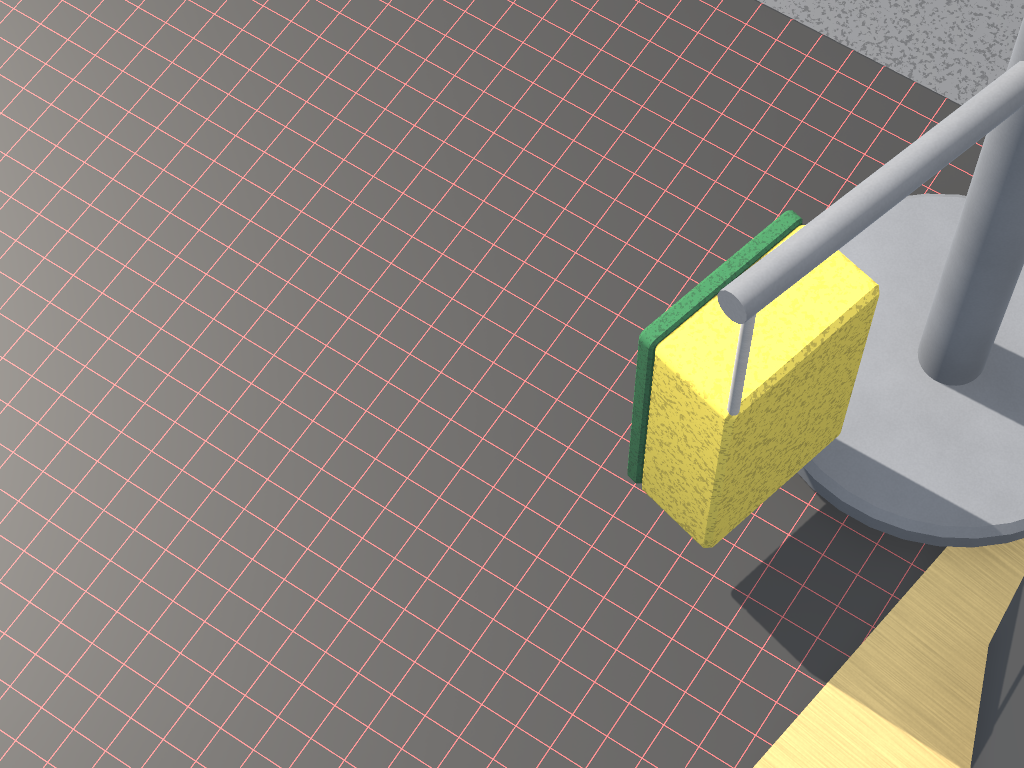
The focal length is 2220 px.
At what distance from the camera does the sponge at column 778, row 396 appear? 0.660 m
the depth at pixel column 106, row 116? 0.862 m
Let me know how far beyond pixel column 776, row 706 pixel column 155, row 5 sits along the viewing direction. 0.136 m
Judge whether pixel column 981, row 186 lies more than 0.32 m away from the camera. yes
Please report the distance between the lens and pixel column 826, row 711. 0.748 m
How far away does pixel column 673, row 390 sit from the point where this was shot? 0.660 m
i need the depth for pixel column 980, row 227 0.696 m
